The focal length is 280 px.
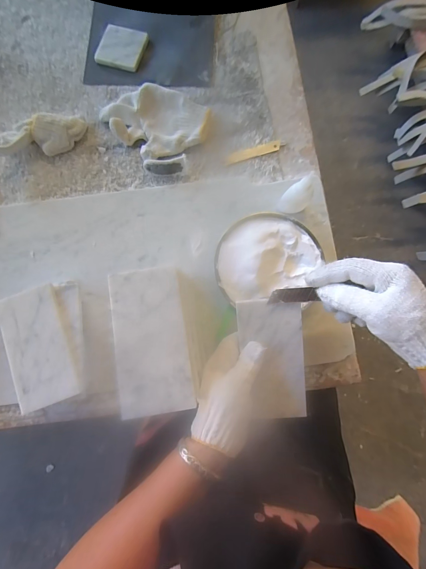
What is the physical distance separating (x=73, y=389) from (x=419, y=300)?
40.2 centimetres

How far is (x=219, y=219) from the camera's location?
0.432m

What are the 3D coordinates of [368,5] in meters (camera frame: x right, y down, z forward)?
(0.759, -1.360, 1.352)

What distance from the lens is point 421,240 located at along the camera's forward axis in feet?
4.183

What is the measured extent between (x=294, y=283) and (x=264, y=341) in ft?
0.310

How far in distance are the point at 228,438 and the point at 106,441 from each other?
3.599 feet

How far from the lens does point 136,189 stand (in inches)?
17.88

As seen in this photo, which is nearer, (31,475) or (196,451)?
(196,451)

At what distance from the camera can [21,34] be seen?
0.502 meters

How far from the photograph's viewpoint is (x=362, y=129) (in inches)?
52.30

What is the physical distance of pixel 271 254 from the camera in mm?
378

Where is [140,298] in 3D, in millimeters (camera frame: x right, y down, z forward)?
(-80, 15, 305)

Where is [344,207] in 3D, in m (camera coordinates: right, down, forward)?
(0.653, -0.380, 1.372)

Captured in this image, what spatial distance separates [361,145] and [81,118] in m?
1.349

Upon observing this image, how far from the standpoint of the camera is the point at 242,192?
439mm

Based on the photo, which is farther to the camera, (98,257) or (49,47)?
(49,47)

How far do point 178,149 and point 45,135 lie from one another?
210mm

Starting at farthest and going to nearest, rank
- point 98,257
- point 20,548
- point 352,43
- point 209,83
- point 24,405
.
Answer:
point 352,43 > point 20,548 > point 209,83 > point 98,257 > point 24,405

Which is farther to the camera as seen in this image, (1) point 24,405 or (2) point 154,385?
(1) point 24,405

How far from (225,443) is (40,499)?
1338mm

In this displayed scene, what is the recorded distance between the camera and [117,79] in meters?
0.487

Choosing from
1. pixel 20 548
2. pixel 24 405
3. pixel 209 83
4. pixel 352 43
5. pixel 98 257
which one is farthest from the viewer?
pixel 352 43

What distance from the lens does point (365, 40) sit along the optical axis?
4.620 feet
